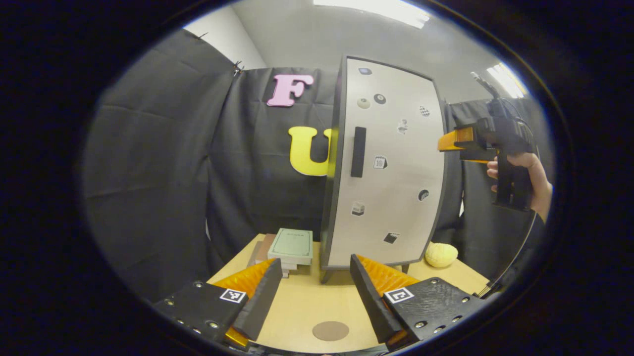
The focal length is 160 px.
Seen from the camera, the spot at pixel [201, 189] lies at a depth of 0.804 meters.
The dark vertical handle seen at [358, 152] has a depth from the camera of 0.409 meters.
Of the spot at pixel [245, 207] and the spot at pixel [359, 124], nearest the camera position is the spot at pixel [359, 124].
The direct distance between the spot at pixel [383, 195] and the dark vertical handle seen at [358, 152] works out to 0.166 meters.
